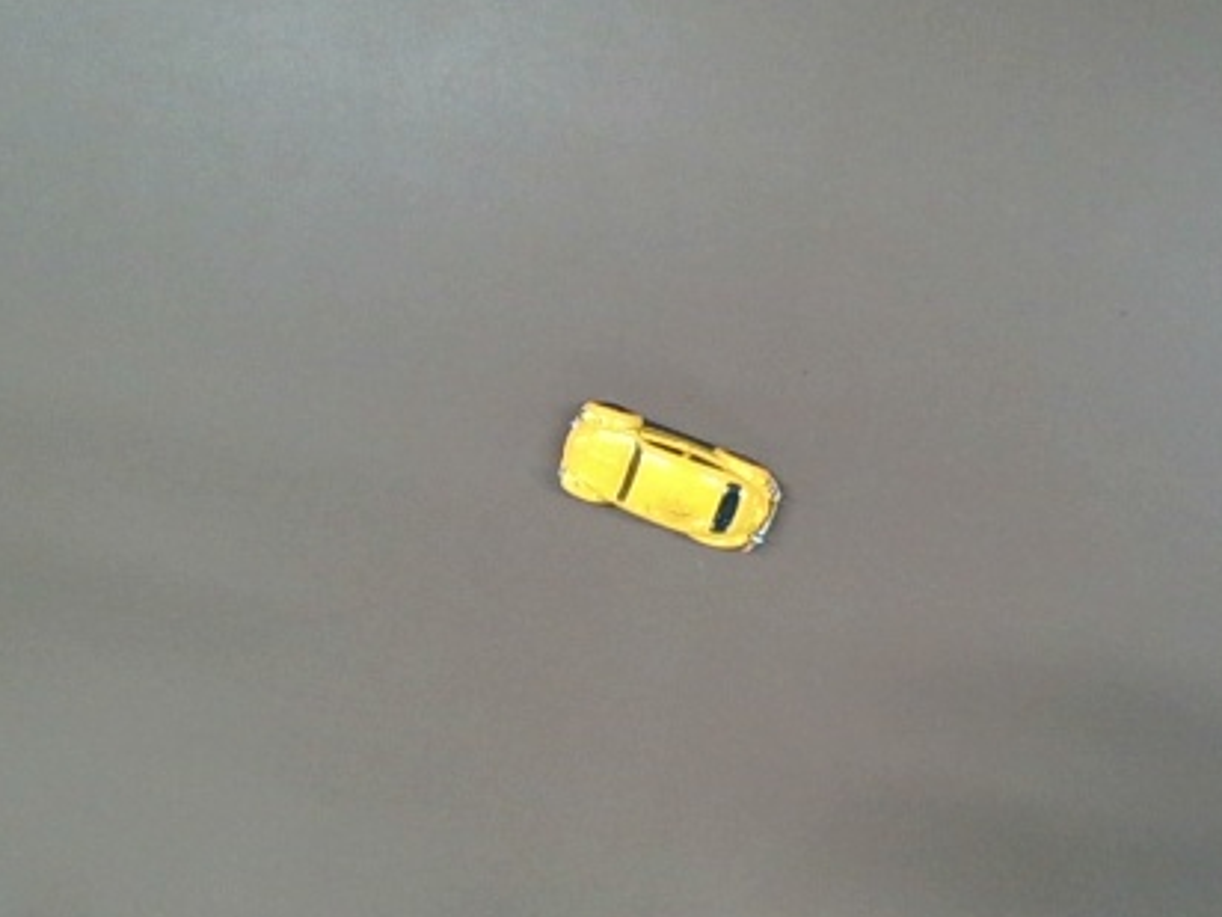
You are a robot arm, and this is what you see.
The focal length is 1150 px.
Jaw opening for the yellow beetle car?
1.7 inches

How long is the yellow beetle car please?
4.2 inches

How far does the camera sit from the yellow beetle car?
21.9 inches

